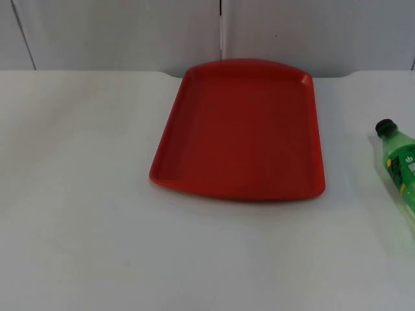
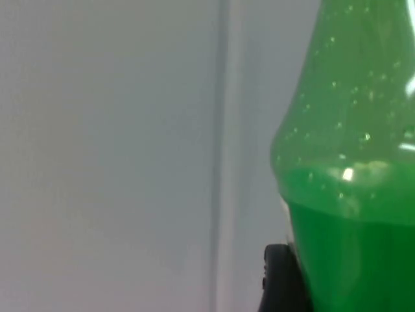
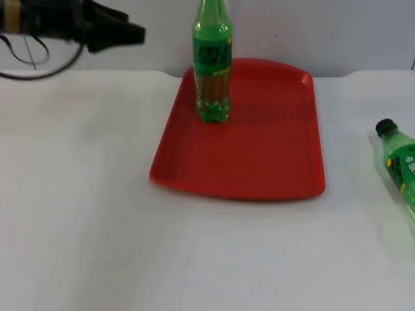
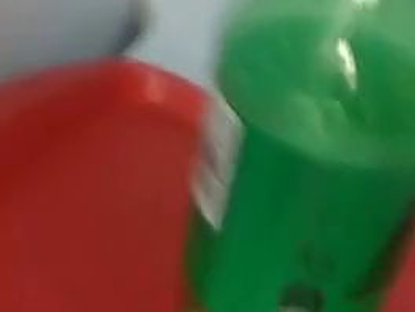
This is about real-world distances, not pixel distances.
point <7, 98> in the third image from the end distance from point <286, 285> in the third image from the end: 0.287 m.
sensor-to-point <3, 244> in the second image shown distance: 0.332 m.
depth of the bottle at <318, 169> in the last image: 0.211 m.
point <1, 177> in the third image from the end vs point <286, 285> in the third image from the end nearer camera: Point <286, 285> in the third image from the end.
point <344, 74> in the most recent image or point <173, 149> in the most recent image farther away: Point <173, 149> in the most recent image.
